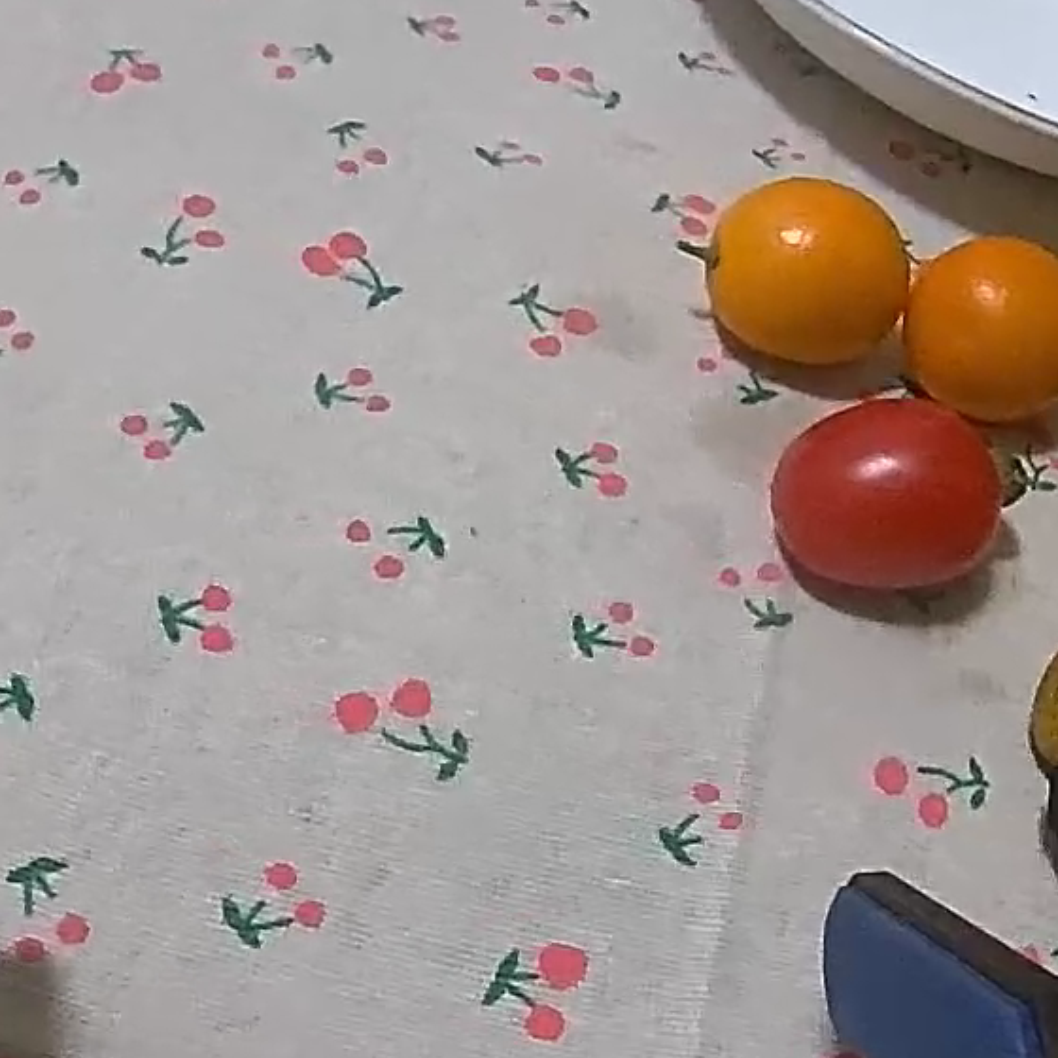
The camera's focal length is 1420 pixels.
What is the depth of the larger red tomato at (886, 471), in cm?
21.8
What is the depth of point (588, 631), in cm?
21.4
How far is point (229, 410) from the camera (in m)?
0.230
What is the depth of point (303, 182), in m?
0.261
